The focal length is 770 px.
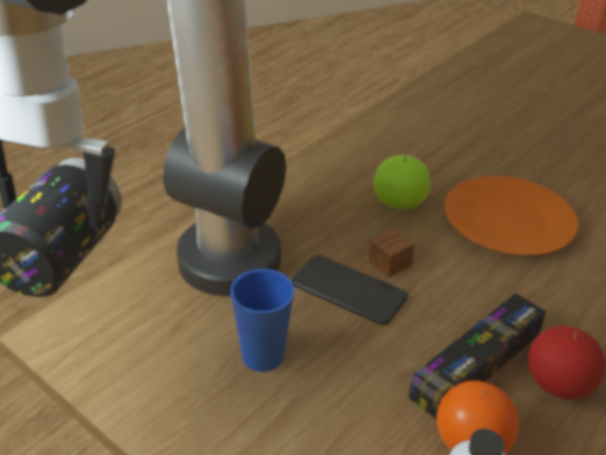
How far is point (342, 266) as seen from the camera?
41.69 inches

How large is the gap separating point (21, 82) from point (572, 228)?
0.817m

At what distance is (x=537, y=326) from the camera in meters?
0.959

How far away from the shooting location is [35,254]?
25.67 inches

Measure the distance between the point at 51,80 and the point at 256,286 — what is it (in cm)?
38.5

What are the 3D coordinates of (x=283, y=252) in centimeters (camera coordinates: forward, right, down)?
(109.2, -2.8, 3.5)

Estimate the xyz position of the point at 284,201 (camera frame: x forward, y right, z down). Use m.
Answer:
(1.187, -0.028, -0.040)

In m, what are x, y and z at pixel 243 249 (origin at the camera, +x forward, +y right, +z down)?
(1.011, -0.079, 0.029)

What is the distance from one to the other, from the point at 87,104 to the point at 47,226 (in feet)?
7.150

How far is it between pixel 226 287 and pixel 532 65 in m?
0.898

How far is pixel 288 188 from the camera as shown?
1215 millimetres

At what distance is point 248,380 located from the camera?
0.909 meters

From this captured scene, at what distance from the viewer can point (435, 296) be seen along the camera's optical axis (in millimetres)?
1029

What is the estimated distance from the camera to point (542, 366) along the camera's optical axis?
872 mm

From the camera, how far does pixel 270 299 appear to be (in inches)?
36.15

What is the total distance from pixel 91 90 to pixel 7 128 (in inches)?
89.70

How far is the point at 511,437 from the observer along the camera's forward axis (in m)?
0.797
